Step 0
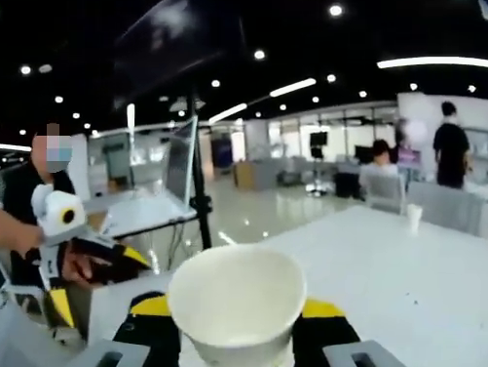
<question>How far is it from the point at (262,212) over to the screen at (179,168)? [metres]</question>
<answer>3.25</answer>
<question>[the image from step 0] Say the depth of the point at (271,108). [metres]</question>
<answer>5.67</answer>
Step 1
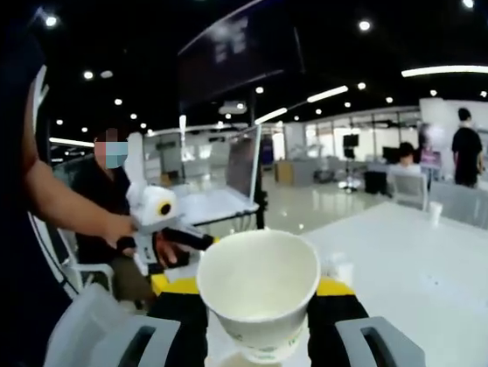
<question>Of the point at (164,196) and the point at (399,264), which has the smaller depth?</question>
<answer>point at (164,196)</answer>
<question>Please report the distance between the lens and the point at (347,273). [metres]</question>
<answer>0.31</answer>
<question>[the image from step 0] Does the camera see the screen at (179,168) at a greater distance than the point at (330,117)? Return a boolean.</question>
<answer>False</answer>
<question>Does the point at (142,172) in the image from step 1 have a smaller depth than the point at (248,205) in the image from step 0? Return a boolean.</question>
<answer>False</answer>
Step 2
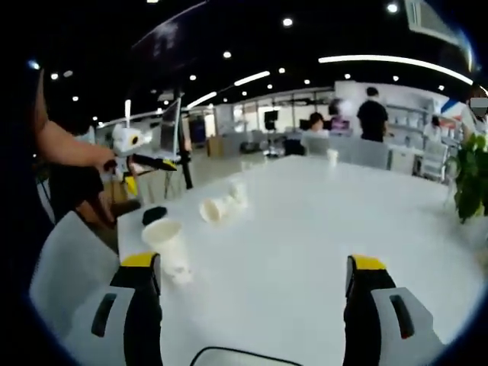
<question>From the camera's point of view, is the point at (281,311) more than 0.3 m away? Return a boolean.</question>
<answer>False</answer>
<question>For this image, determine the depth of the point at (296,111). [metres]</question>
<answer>5.27</answer>
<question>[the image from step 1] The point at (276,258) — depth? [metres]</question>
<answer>0.11</answer>
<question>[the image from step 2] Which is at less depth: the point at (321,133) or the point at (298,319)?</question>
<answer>point at (298,319)</answer>
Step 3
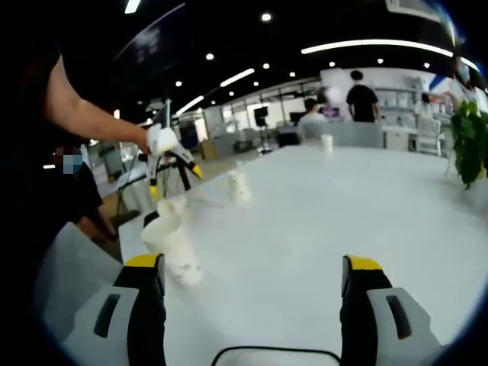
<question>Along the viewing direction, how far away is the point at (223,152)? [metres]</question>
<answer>5.30</answer>
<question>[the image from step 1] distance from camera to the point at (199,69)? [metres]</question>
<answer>0.62</answer>
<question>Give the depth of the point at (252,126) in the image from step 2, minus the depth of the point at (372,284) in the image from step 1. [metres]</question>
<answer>5.29</answer>
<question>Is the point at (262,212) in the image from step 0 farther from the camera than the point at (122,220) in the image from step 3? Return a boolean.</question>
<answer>True</answer>
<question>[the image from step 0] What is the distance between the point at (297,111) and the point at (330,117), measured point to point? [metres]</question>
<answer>0.96</answer>
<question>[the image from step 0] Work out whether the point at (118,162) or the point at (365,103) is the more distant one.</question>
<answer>point at (118,162)</answer>
